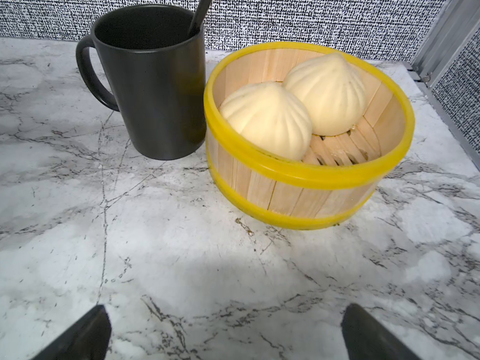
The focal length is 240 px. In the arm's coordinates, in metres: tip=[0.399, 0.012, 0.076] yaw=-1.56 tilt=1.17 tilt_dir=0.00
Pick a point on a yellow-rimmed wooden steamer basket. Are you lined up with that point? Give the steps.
Yellow-rimmed wooden steamer basket: at (299, 172)
Where the gripper would land if lowered vertically: (224, 348)
Error right in the image ≈ 0.044 m
Error up in the image ≈ 0.079 m
Image right, in the arm's axes = (cos(yaw), sin(yaw)) = (cos(-1.56), sin(-1.56)) = (0.011, -1.000)
Image up, in the arm's axes = (-sin(yaw), cos(yaw)) = (1.000, 0.011)
Move = error right · image right + error up · image up = 0.044 · (0.011, -1.000) + 0.079 · (1.000, 0.011) = (0.079, -0.043) m
New position = tip + move = (0.399, 0.012) + (0.079, -0.043) = (0.478, -0.031) m
Length of the move = √(0.079² + (-0.043)²) = 0.090 m
Lined up (within 0.02 m)? 0.090 ≥ 0.02, so no
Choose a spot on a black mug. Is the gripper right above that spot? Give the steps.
Black mug: at (153, 84)
Where the gripper would land if lowered vertically: (224, 348)
Error right in the image ≈ -0.055 m
Error up in the image ≈ 0.140 m
Image right, in the arm's axes = (cos(yaw), sin(yaw)) = (cos(-1.56), sin(-1.56)) = (0.011, -1.000)
Image up, in the arm's axes = (-sin(yaw), cos(yaw)) = (1.000, 0.011)
Move = error right · image right + error up · image up = -0.055 · (0.011, -1.000) + 0.140 · (1.000, 0.011) = (0.139, 0.057) m
New position = tip + move = (0.399, 0.012) + (0.139, 0.057) = (0.538, 0.069) m
Length of the move = √(0.139² + 0.057²) = 0.150 m
Lined up (within 0.02 m)? 0.150 ≥ 0.02, so no
